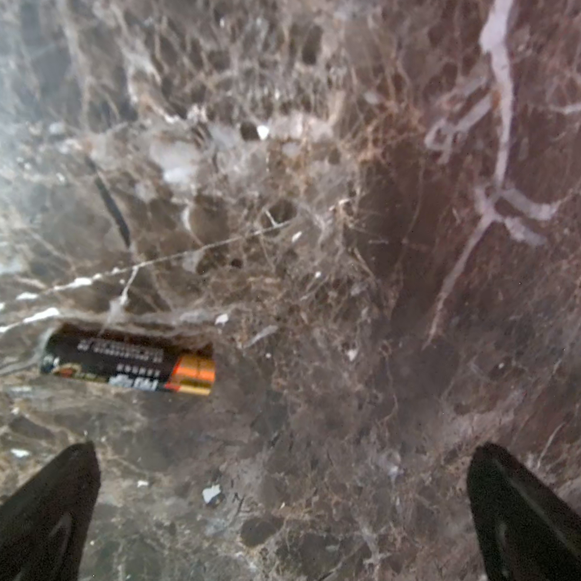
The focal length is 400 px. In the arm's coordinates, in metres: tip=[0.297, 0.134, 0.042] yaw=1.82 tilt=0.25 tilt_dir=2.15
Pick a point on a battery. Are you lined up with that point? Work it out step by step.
Battery: at (137, 361)
Where the gripper would land: (252, 375)
Gap right in the picture ~ -0.032 m
Gap up in the picture ~ 0.012 m
Picture right, in the arm's axes = (cos(yaw), sin(yaw)) = (cos(1.82), sin(1.82)) = (-0.247, 0.969)
Picture up, in the arm's axes = (-sin(yaw), cos(yaw)) = (-0.969, -0.247)
Move = gap right * picture right + gap up * picture up = -0.032 * (-0.247, 0.969) + 0.012 * (-0.969, -0.247) = (-0.004, -0.034) m
Target = tip + move = (0.297, 0.134) + (-0.004, -0.034) = (0.293, 0.100) m
Distance to move = sqrt((-0.004)**2 + (-0.034)**2) = 0.034 m
Lined up (within 0.02 m)? 0.034 >= 0.02, so no
